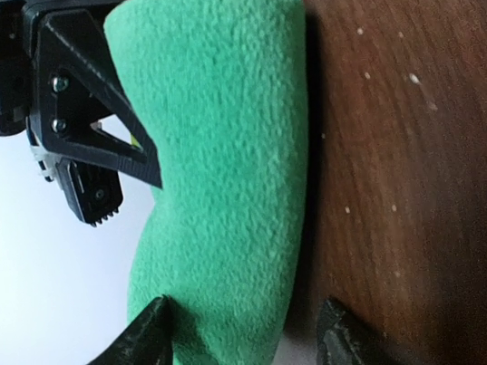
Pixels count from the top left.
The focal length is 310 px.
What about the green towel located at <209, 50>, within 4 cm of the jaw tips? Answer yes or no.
No.
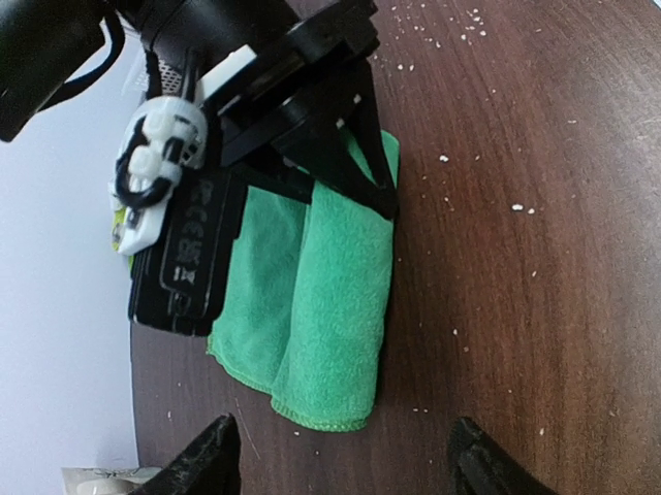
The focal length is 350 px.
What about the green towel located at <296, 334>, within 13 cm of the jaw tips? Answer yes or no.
Yes.
